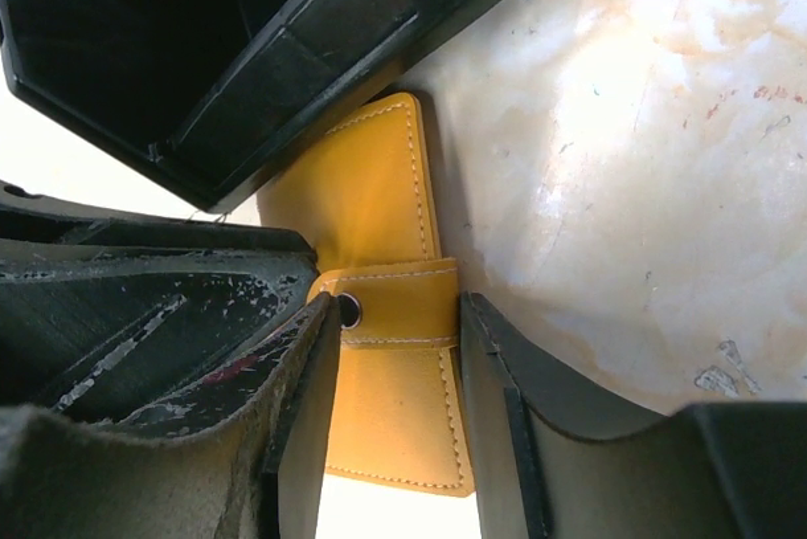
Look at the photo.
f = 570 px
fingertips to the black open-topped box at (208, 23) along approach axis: 4.0 in
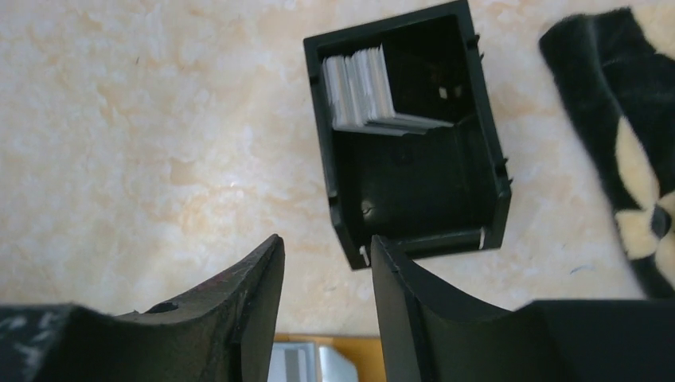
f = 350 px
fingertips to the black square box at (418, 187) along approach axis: 4.8 in
